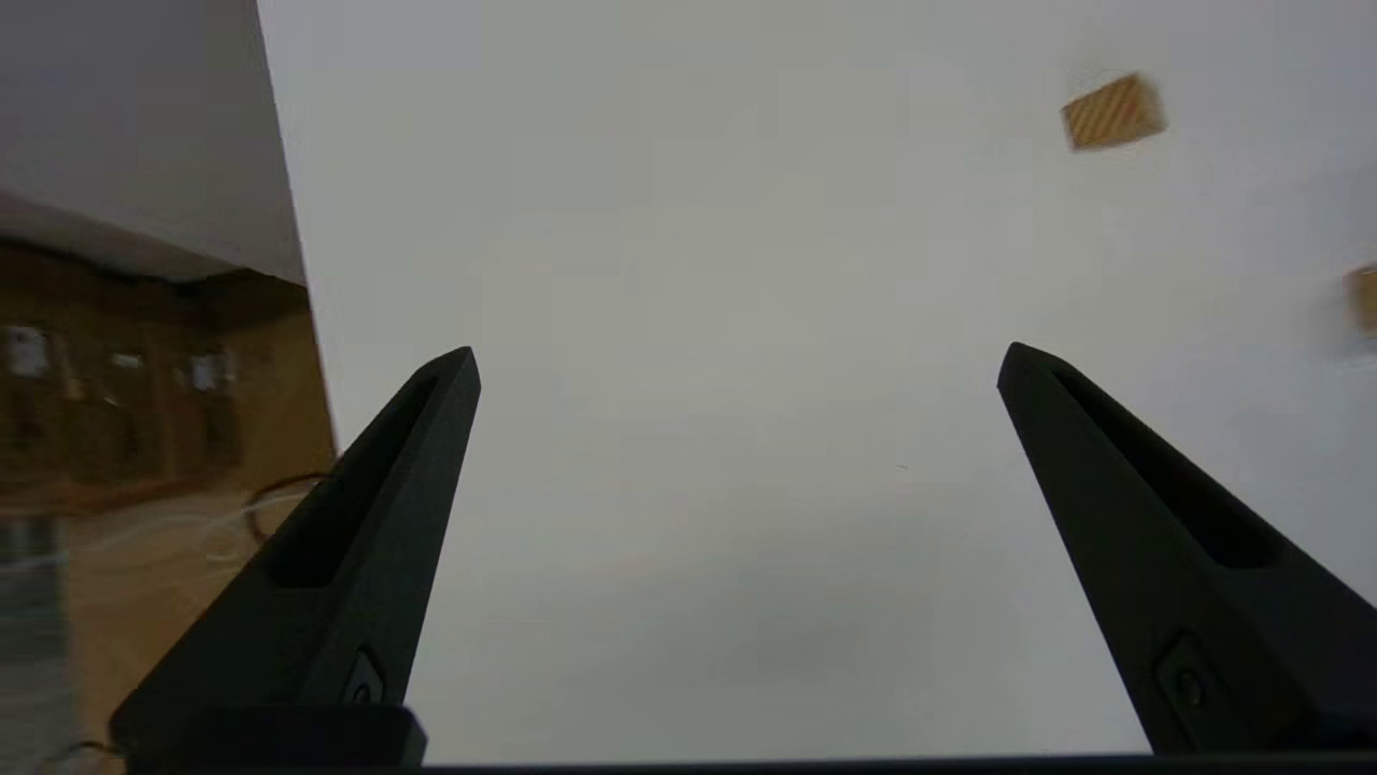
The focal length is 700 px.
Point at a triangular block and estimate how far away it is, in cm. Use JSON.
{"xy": [1112, 111], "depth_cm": 34.5}
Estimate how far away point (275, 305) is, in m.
1.214
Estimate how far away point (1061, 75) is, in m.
0.363
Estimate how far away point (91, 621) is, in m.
1.211
